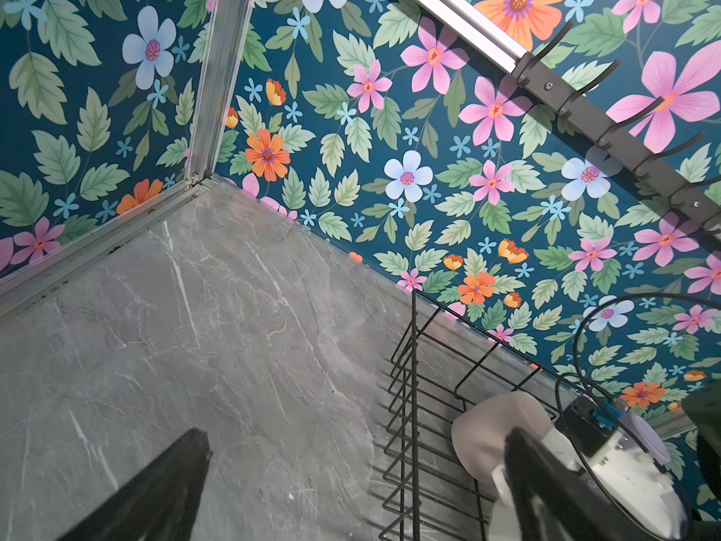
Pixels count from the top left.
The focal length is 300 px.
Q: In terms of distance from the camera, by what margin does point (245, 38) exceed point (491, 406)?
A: 4.4 in
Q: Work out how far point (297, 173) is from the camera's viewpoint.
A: 23.1 in
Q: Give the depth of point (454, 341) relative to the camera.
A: 23.9 in
